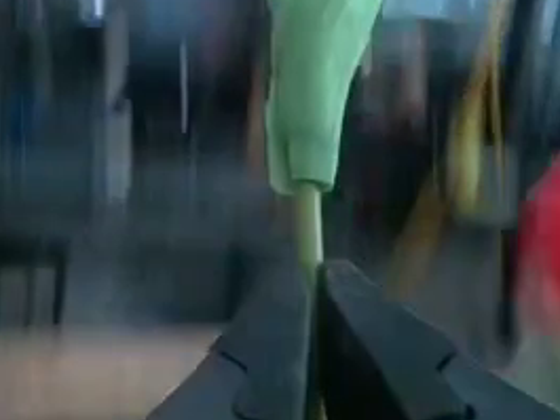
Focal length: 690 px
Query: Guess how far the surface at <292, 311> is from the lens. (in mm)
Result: about 86 millimetres
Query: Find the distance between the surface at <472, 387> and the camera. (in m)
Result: about 0.068 metres
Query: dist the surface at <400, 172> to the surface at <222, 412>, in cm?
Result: about 258.6 centimetres
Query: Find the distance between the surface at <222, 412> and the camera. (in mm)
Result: about 62 millimetres
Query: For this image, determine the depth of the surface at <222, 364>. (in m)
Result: about 0.071 metres
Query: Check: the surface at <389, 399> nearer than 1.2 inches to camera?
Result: nope
